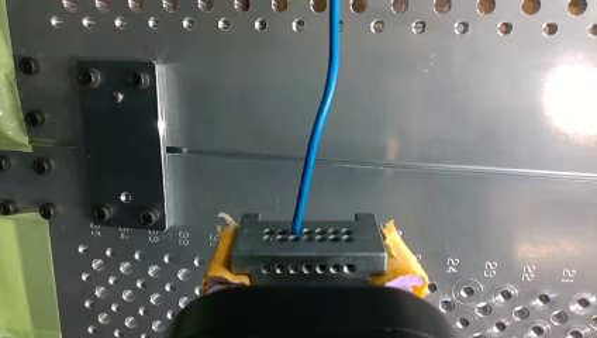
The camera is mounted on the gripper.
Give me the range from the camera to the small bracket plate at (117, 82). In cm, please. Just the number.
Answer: 24.0
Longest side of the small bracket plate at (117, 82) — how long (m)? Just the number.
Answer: 0.098
